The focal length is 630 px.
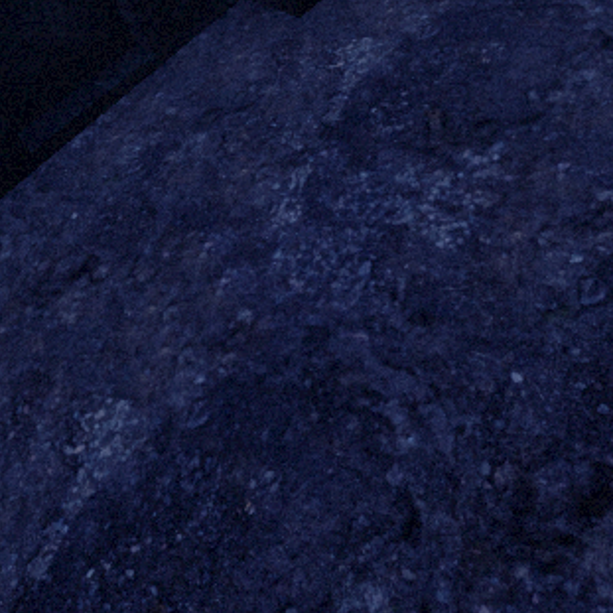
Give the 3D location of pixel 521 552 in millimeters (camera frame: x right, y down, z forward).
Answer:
(862, 970, 2920)

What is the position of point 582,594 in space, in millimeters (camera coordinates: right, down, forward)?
(1046, 1070, 2803)

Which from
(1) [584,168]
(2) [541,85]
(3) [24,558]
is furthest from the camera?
(2) [541,85]

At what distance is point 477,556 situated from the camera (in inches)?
116

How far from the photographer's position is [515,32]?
4463 millimetres

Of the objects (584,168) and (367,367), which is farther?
(584,168)

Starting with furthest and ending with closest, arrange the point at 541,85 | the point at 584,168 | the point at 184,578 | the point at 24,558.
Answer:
the point at 541,85
the point at 584,168
the point at 24,558
the point at 184,578

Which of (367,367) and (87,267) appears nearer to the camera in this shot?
(367,367)

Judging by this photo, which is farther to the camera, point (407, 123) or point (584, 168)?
point (407, 123)

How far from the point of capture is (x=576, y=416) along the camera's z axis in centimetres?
311

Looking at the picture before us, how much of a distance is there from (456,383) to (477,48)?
8.47 feet

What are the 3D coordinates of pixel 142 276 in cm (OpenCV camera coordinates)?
(-112, -22, 422)

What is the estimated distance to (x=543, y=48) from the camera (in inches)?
170

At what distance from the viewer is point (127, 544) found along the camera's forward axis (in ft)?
11.0

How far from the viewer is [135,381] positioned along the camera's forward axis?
3824 millimetres

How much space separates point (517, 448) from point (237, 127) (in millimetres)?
2990

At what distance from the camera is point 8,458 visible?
3.79 metres

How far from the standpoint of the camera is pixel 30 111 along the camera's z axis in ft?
17.2

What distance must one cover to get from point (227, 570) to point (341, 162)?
8.29 ft

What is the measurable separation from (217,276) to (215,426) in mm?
974

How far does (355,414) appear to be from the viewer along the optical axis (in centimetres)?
338

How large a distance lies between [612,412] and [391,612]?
1.29 m

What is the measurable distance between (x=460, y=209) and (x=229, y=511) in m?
2.11
